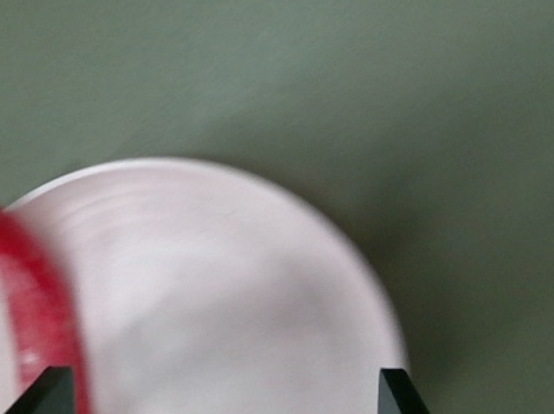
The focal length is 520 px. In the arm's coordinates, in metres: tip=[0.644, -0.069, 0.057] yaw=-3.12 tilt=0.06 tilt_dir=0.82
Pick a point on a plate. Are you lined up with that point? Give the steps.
Plate: at (230, 300)
Where the gripper would land: (242, 312)
Offset right in the image ≈ -0.005 m
Offset up in the image ≈ 0.005 m
Image right, in the arm's axes = (cos(yaw), sin(yaw)) = (cos(-3.12), sin(-3.12)) = (-1.000, -0.022)
Image up, in the arm's axes = (-sin(yaw), cos(yaw)) = (0.022, -1.000)
Move = offset right · image right + offset up · image up = -0.005 · (-1.000, -0.022) + 0.005 · (0.022, -1.000) = (0.005, -0.005) m
Target = tip + move = (0.644, -0.069) + (0.005, -0.005) = (0.649, -0.074) m
Distance to move = √(0.005² + (-0.005)²) = 0.007 m
Lined up (within 0.02 m)? 0.007 < 0.02, so yes
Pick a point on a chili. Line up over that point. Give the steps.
Chili: at (31, 313)
Where the gripper would land: (242, 312)
Offset right in the image ≈ -0.082 m
Offset up in the image ≈ 0.007 m
Image right, in the arm's axes = (cos(yaw), sin(yaw)) = (cos(-3.12), sin(-3.12)) = (-1.000, -0.022)
Image up, in the arm's axes = (-sin(yaw), cos(yaw)) = (0.022, -1.000)
Move = offset right · image right + offset up · image up = -0.082 · (-1.000, -0.022) + 0.007 · (0.022, -1.000) = (0.082, -0.005) m
Target = tip + move = (0.644, -0.069) + (0.082, -0.005) = (0.726, -0.074) m
Distance to move = √(0.082² + (-0.005)²) = 0.082 m
Lined up already (within 0.02 m)? 0.082 ≥ 0.02, so no
